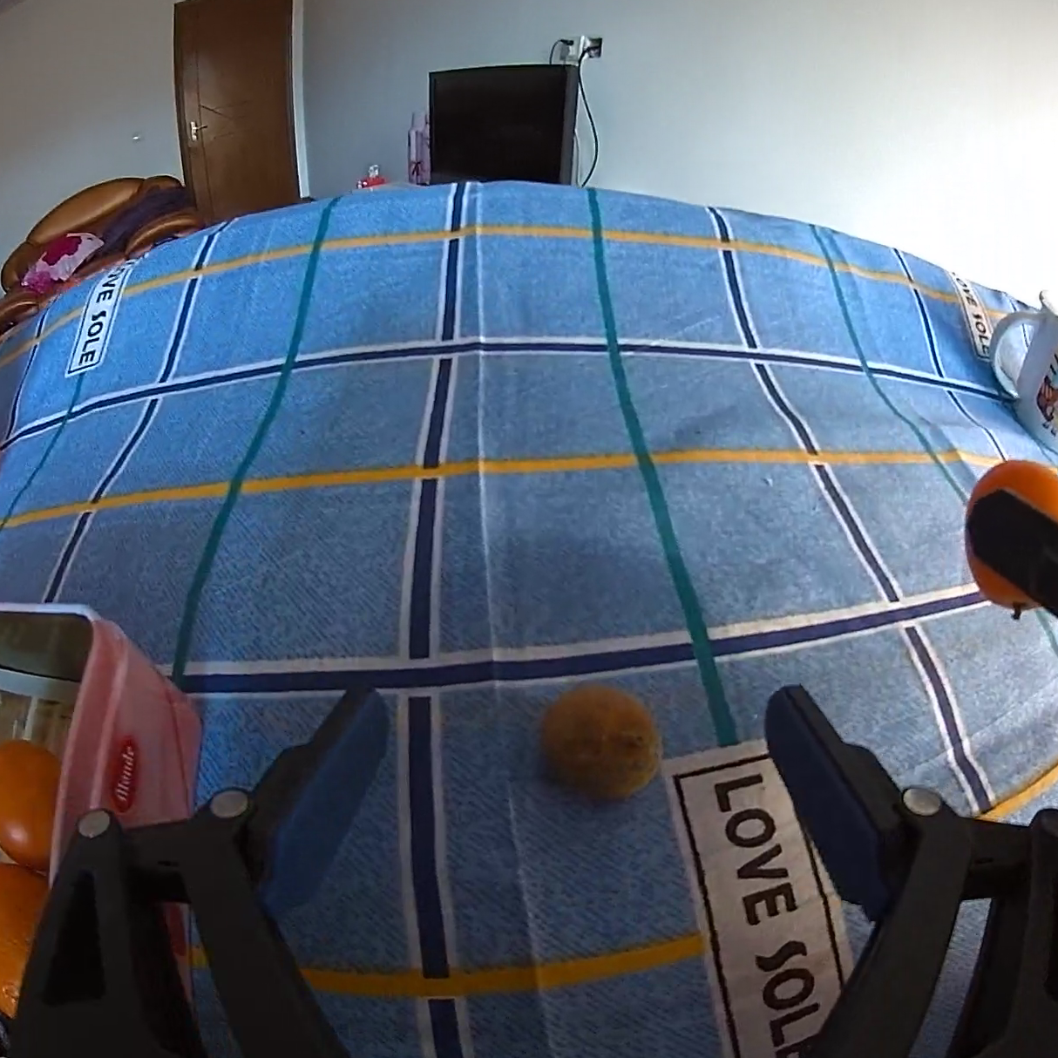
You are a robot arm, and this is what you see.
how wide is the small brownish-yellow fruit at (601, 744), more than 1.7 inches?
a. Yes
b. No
b
